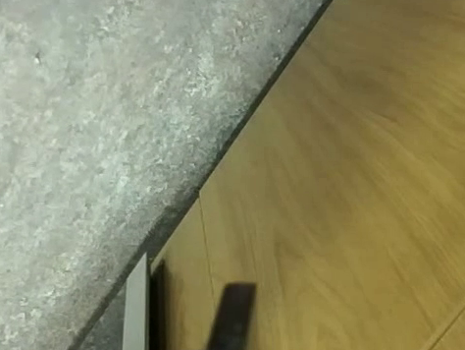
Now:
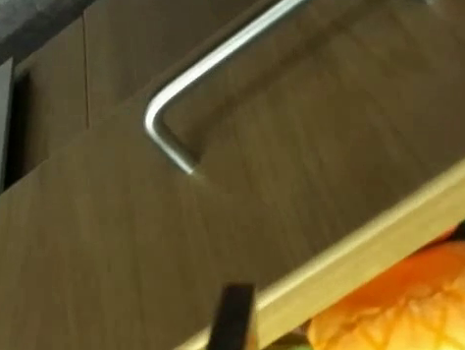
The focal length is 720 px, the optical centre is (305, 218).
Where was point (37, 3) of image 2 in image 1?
[163, 200]
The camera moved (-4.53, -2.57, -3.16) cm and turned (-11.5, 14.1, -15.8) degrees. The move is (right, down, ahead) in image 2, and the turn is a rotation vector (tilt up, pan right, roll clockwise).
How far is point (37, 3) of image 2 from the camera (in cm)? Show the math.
Match in image 1: (163, 200)
Lens distortion: small
Without the rotation = (163, 200) rotated by (11.5, -14.1, 15.8) degrees = (-8, -24)
Disparity in x = -8 - 37 = -45 px
Pixels from centre = -8 - 305 = -313 px
Depth = (focal length · move right - pixels from centre · move ahead) / disparity = (720 · (-4.53) - (-313) · (-3.16)) / (-45) = (-3261.6 - 989.08) / (-45) = -4250.68 / (-45) = 94.5 cm
